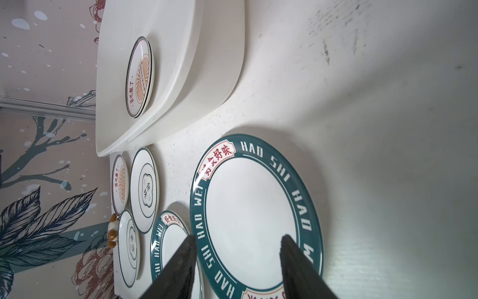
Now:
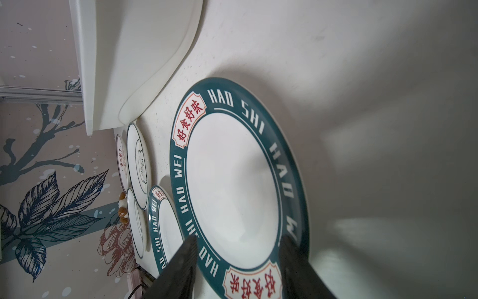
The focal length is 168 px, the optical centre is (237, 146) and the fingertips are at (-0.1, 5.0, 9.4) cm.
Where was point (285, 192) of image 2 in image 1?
[304, 226]
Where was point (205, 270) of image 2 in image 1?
[221, 292]
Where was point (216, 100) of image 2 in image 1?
[247, 149]
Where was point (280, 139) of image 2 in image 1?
[302, 188]
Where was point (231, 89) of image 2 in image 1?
[263, 146]
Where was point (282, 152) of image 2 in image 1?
[304, 197]
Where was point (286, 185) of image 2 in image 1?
[304, 220]
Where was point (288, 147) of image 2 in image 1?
[309, 195]
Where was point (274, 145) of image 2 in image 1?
[297, 191]
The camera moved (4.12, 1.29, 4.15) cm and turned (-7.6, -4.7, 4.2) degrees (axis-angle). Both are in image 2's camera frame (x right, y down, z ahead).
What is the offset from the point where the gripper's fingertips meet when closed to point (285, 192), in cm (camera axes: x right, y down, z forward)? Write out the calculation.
In image 1: (304, 226)
Lens distortion: small
Corrected for the turn = (304, 226) rotated by (7.6, 4.7, -4.2) degrees = (322, 197)
Parallax in x = 322 - 285 = 37 px
Pixels from centre = 322 - 237 = 85 px
Depth = (focal length × move right - pixels from centre × move ahead) / parallax = (168 × 4.12 - 85 × 4.15) / 37 = (692.16 - 352.75) / 37 = 339.41 / 37 = 9.2 cm
Right of the camera ≈ 2.6 cm
Down from the camera ≈ 2.3 cm
From the fingertips = (right, down, depth) - fingertips = (2.6, 2.3, 9.2) - (-0.1, 5.0, 9.4) = (2.7, -2.7, -0.2) cm
Is that point where the fingertips would close? no
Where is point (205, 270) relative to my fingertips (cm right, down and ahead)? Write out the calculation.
In image 1: (221, 292)
Lens distortion: small
Corrected for the turn = (221, 292) rotated by (7.6, 4.7, -4.2) degrees = (245, 257)
Parallax in x = 245 - 205 = 40 px
Pixels from centre = 245 - 237 = 8 px
Depth = (focal length × move right - pixels from centre × move ahead) / parallax = (168 × 4.12 - 8 × 4.15) / 40 = (692.16 - 33.2) / 40 = 658.96 / 40 = 16.5 cm
Right of the camera ≈ -3.2 cm
Down from the camera ≈ 11.4 cm
From the fingertips = (right, down, depth) - fingertips = (-3.2, 11.4, 16.5) - (-0.1, 5.0, 9.4) = (-3.1, 6.4, 7.1) cm
Is that point where the fingertips would close? no
